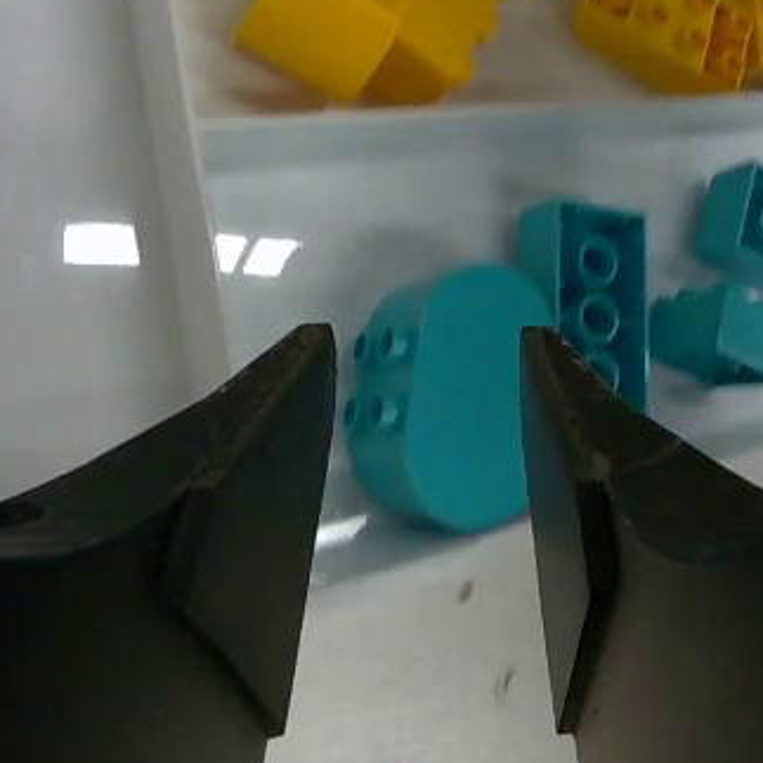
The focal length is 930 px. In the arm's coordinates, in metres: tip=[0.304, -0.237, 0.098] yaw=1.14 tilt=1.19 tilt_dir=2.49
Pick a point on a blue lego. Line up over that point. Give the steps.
Blue lego: at (435, 407)
Spot straight below the gripper: (275, 392)
Gap right in the picture ≈ 0.028 m
Gap up in the picture ≈ -0.005 m
Picture right, in the arm's axes = (cos(yaw), sin(yaw)) = (cos(1.14), sin(1.14)) = (0.418, 0.909)
Picture up, in the arm's axes = (-sin(yaw), cos(yaw)) = (-0.909, 0.418)
Move = gap right × picture right + gap up × picture up = 0.028 × (0.418, 0.909) + (-0.005) × (-0.909, 0.418) = (0.016, 0.023) m
New position = tip + move = (0.304, -0.237) + (0.016, 0.023) = (0.320, -0.214) m
Distance to move = √(0.016² + 0.023²) = 0.028 m
Lined up to begin with (within 0.02 m)? 0.028 ≥ 0.02, so no
